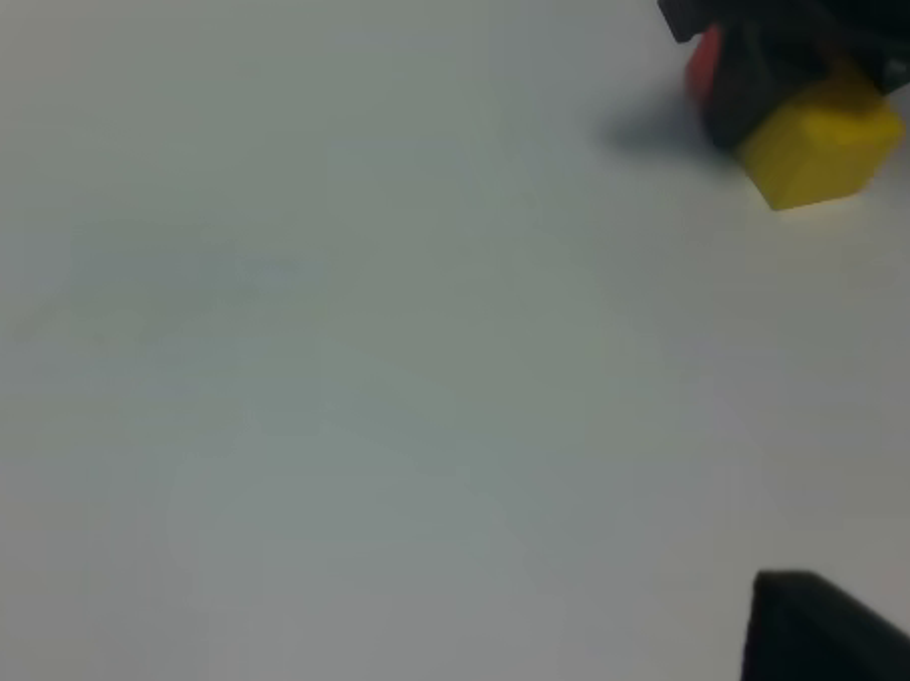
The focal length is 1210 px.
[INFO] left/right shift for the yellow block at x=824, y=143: Right by 17.1 centimeters.
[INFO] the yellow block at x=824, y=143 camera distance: 43.5 centimeters.
